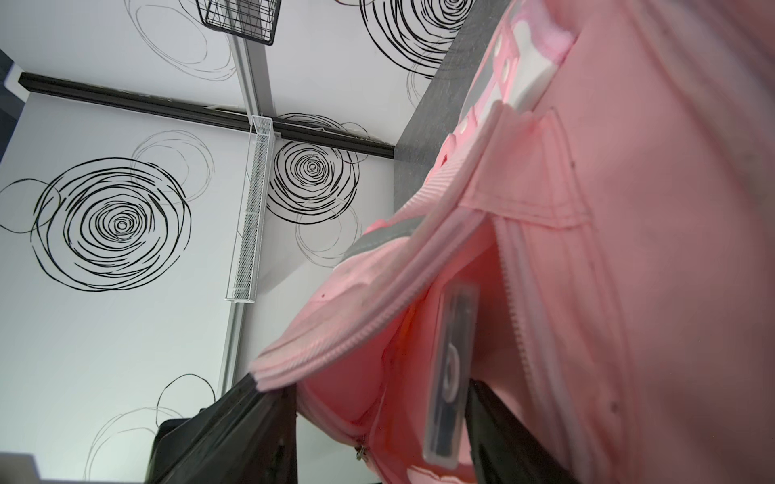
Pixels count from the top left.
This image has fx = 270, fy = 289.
Q1. how far r the fingers from the box at (x=453, y=368)
Give it in cm. Roughly is fine.
A1. Roughly 3 cm

